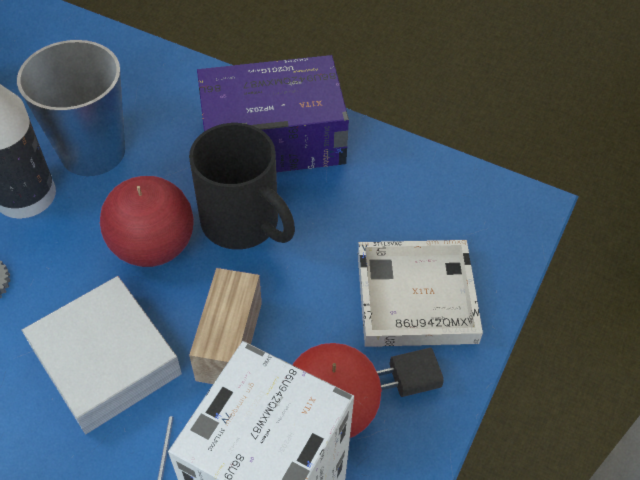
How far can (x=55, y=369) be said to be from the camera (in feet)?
2.112

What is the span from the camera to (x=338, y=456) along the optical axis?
489mm

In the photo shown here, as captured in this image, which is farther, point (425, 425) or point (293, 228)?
point (293, 228)

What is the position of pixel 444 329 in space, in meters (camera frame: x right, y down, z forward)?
(0.103, 0.074, 0.685)

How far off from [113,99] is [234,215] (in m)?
0.154

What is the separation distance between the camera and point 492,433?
1293mm

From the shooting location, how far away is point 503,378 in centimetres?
134.9

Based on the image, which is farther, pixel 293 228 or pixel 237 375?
pixel 293 228

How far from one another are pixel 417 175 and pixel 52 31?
0.443m

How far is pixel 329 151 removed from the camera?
0.793 m

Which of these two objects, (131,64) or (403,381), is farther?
(131,64)

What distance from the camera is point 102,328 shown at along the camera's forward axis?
66.6 centimetres

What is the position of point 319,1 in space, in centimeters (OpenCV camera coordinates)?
(-0.1, -54.8, 190.4)

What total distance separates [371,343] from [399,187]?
17.6 centimetres

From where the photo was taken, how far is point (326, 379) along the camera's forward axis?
1.977ft

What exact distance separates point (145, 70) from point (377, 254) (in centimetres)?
34.0

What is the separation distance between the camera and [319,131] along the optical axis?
768mm
